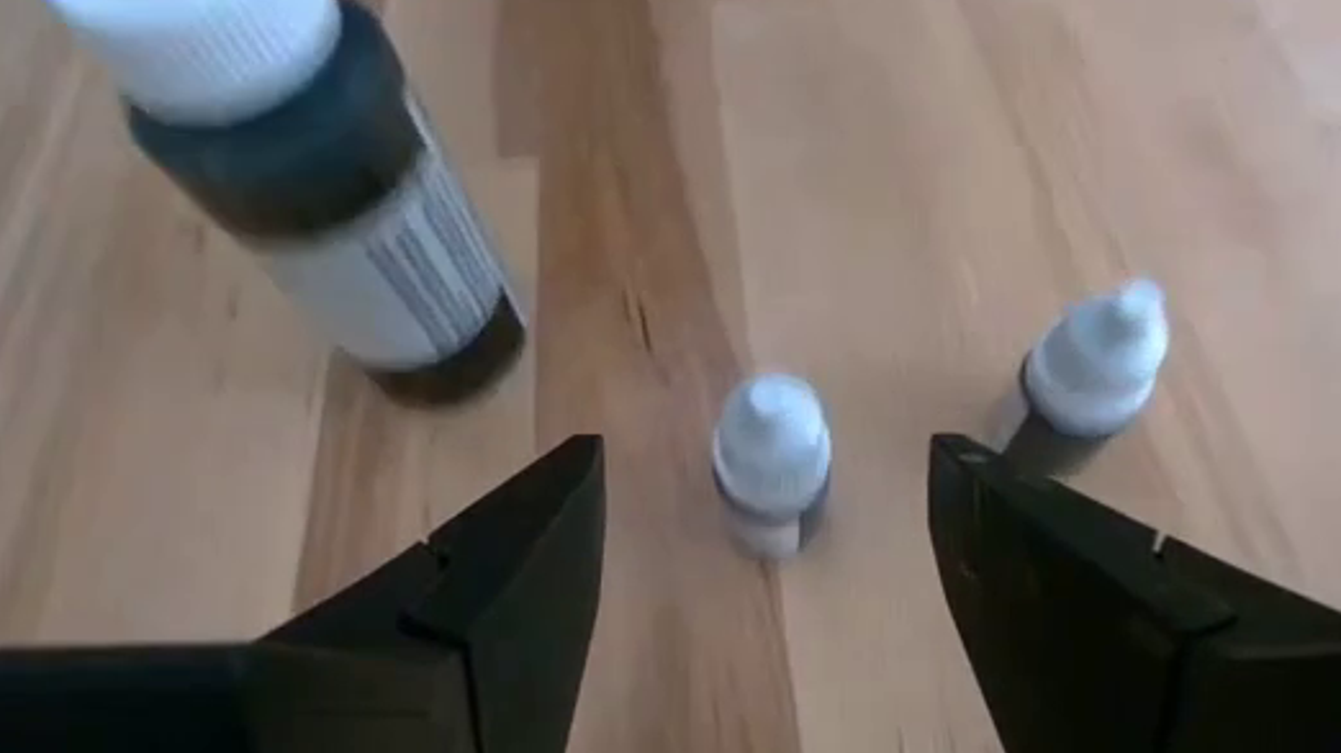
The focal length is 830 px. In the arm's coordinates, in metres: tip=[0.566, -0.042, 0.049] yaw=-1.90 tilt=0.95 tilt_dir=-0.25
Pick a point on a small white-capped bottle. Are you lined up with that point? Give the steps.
Small white-capped bottle: at (771, 438)
Where the gripper would land if lowered straight down: (777, 483)
Gap right in the image ≈ 0.000 m
Gap up in the image ≈ 0.004 m
Image right, in the arm's axes = (cos(yaw), sin(yaw)) = (cos(-1.90), sin(-1.90)) = (-0.323, -0.946)
Image up, in the arm's axes = (-sin(yaw), cos(yaw)) = (0.946, -0.323)
Move = gap right × image right + gap up × image up = 0.000 × (-0.323, -0.946) + 0.004 × (0.946, -0.323) = (0.004, -0.001) m
Goal = tip + move = (0.566, -0.042) + (0.004, -0.001) = (0.570, -0.043) m
Distance to move = √(0.004² + (-0.001)²) = 0.004 m
Lined up (within 0.02 m)? 0.004 < 0.02, so yes
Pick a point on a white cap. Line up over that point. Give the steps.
White cap: at (1098, 355)
Where the gripper would land if lowered straight down: (777, 483)
Gap right in the image ≈ 0.047 m
Gap up in the image ≈ 0.017 m
Image right, in the arm's axes = (cos(yaw), sin(yaw)) = (cos(-1.90), sin(-1.90)) = (-0.323, -0.946)
Image up, in the arm's axes = (-sin(yaw), cos(yaw)) = (0.946, -0.323)
Move = gap right × image right + gap up × image up = 0.047 × (-0.323, -0.946) + 0.017 × (0.946, -0.323) = (0.001, -0.050) m
Goal = tip + move = (0.566, -0.042) + (0.001, -0.050) = (0.567, -0.092) m
Distance to move = √(0.001² + (-0.050)²) = 0.050 m
Lined up to begin with (within 0.02 m)? 0.050 ≥ 0.02, so no
